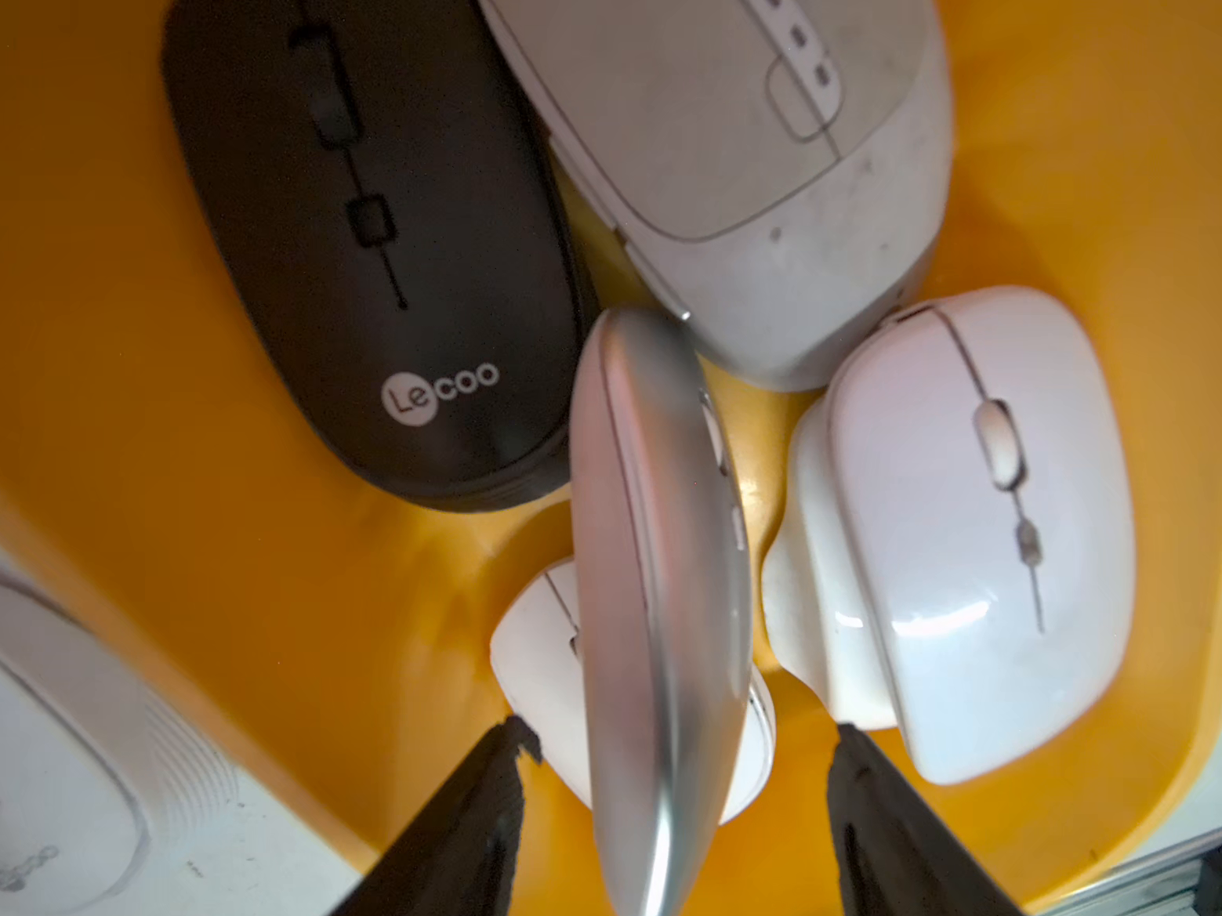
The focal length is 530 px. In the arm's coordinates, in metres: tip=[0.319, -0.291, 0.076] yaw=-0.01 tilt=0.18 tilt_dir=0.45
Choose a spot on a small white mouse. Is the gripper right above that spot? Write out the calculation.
Small white mouse: at (535, 649)
Where the gripper would land: (673, 759)
Gap right in the image: about -0.028 m
Gap up in the image: about -0.007 m, after correcting for the viewing angle (in raw pixels, the point is above the landing spot)
Image right, in the arm's axes = (cos(yaw), sin(yaw)) = (cos(-0.01), sin(-0.01)) = (1.000, -0.010)
Image up, in the arm's axes = (-sin(yaw), cos(yaw)) = (0.010, 1.000)
Move = gap right * image right + gap up * image up = -0.028 * (1.000, -0.010) + (-0.007) * (0.010, 1.000) = (-0.028, -0.007) m
Goal = tip + move = (0.319, -0.291) + (-0.028, -0.007) = (0.291, -0.298) m
Distance to move = sqrt((-0.028)^2 + (-0.007)^2) = 0.029 m
Lined up (within 0.02 m)? 0.029 >= 0.02, so no
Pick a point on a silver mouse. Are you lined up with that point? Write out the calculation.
Silver mouse: at (650, 568)
Where the gripper would land: (673, 759)
Gap right in the image: about -0.003 m
Gap up in the image: about 0.038 m
Image right, in the arm's axes = (cos(yaw), sin(yaw)) = (cos(-0.01), sin(-0.01)) = (1.000, -0.010)
Image up, in the arm's axes = (-sin(yaw), cos(yaw)) = (0.010, 1.000)
Move = gap right * image right + gap up * image up = -0.003 * (1.000, -0.010) + 0.038 * (0.010, 1.000) = (-0.003, 0.038) m
Goal = tip + move = (0.319, -0.291) + (-0.003, 0.038) = (0.316, -0.253) m
Distance to move = sqrt((-0.003)^2 + 0.038^2) = 0.038 m
Lined up (within 0.02 m)? 0.038 >= 0.02, so no
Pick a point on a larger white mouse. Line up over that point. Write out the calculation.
Larger white mouse: at (970, 530)
Where the gripper would land: (673, 759)
Gap right in the image: about 0.058 m
Gap up in the image: about 0.034 m
Image right, in the arm's axes = (cos(yaw), sin(yaw)) = (cos(-0.01), sin(-0.01)) = (1.000, -0.010)
Image up, in the arm's axes = (-sin(yaw), cos(yaw)) = (0.010, 1.000)
Move = gap right * image right + gap up * image up = 0.058 * (1.000, -0.010) + 0.034 * (0.010, 1.000) = (0.058, 0.033) m
Goal = tip + move = (0.319, -0.291) + (0.058, 0.033) = (0.377, -0.258) m
Distance to move = sqrt(0.058^2 + 0.033^2) = 0.067 m
Lined up to begin with (within 0.02 m)? 0.067 >= 0.02, so no
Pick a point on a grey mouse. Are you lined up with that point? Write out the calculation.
Grey mouse: at (733, 124)
Where the gripper would land: (673, 759)
Gap right in the image: about 0.013 m
Gap up in the image: about 0.097 m
Image right, in the arm's axes = (cos(yaw), sin(yaw)) = (cos(-0.01), sin(-0.01)) = (1.000, -0.010)
Image up, in the arm's axes = (-sin(yaw), cos(yaw)) = (0.010, 1.000)
Move = gap right * image right + gap up * image up = 0.013 * (1.000, -0.010) + 0.097 * (0.010, 1.000) = (0.014, 0.097) m
Goal = tip + move = (0.319, -0.291) + (0.014, 0.097) = (0.333, -0.194) m
Distance to move = sqrt(0.014^2 + 0.097^2) = 0.098 m
Lined up (within 0.02 m)? 0.098 >= 0.02, so no
